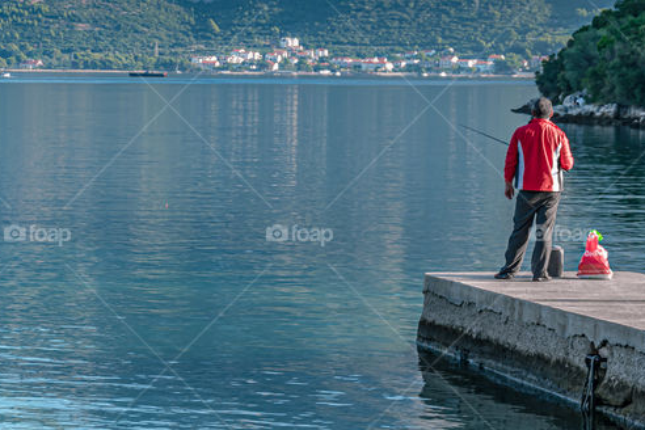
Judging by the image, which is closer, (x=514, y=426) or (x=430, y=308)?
(x=514, y=426)

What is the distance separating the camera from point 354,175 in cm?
6089

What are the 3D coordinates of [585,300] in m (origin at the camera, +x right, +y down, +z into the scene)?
(3.26, 1.07, 19.45)

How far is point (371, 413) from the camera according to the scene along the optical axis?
17.6 meters

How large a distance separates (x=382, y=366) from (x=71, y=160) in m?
47.7

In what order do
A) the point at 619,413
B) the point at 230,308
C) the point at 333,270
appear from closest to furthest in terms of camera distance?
the point at 619,413 < the point at 230,308 < the point at 333,270

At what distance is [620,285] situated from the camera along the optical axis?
21147mm

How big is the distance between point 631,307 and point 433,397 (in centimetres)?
261

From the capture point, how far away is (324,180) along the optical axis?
58190 mm

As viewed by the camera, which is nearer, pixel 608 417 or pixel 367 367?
pixel 608 417

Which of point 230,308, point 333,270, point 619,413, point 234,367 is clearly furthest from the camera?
point 333,270

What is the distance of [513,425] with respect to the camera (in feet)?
56.9

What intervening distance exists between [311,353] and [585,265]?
13.1 ft

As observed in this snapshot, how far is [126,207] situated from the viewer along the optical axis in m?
43.8

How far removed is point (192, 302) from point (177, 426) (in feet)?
31.1

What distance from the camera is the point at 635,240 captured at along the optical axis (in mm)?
37341

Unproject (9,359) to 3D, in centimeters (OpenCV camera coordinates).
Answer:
(-411, 190, 2035)

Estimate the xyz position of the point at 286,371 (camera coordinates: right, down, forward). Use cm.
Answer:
(-46, 201, 1997)

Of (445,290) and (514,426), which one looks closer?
(514,426)

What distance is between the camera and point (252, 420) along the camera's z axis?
671 inches

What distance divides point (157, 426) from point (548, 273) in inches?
276

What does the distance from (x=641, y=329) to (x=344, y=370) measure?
15.2 ft

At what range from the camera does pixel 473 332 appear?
68.3 ft
